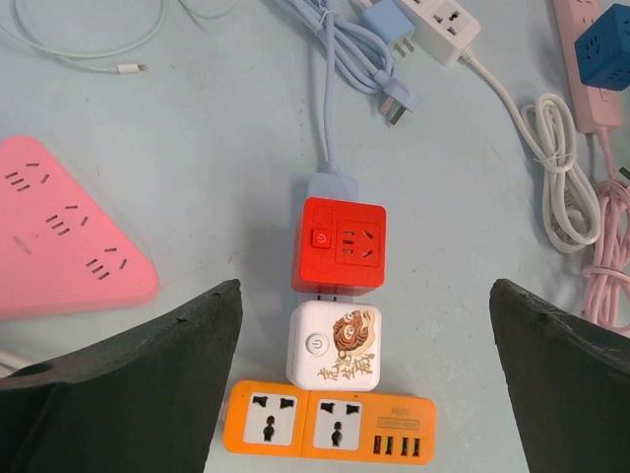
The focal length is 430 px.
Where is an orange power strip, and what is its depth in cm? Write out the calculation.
Location: (287, 421)
Edges: (227, 415), (435, 432)
Apparent size = √((435 − 227)² + (432 − 415)²) = 209 px
Real size ≈ 15.8 cm
Depth = focal length × real size ÷ apparent size = 430 × 15.8 ÷ 209 = 32.5 cm
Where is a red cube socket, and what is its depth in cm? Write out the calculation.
Location: (340, 232)
Edges: (295, 243), (384, 251)
Apparent size = √((384 − 295)² + (251 − 243)²) = 89 px
Real size ≈ 6.1 cm
Depth = focal length × real size ÷ apparent size = 430 × 6.1 ÷ 89 = 29.5 cm
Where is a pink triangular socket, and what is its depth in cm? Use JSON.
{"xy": [43, 258], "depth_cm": 28.5}
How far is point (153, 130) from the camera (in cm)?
36.3
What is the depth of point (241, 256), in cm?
35.6
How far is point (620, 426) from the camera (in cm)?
7.3
